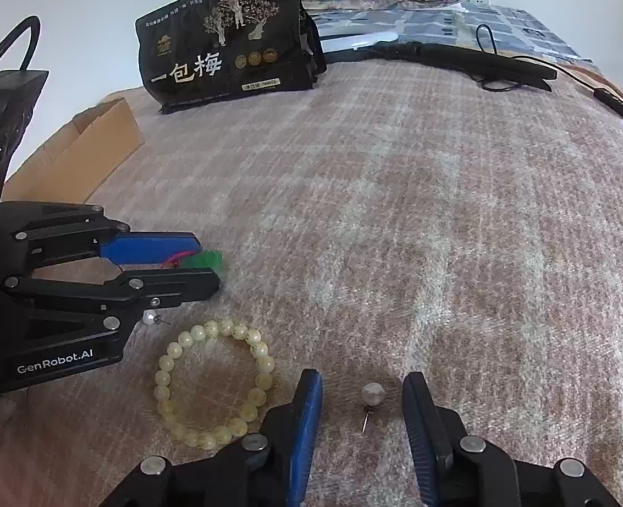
Of point (584, 348) and point (182, 348), the one in front from the camera's view is point (584, 348).
The camera's distance to point (227, 28) comes out to thirteen inches.
The estimated distance from point (227, 28) to point (584, 348) is seventeen inches.
Out of point (218, 373) and point (298, 262), the one further from the camera is point (298, 262).
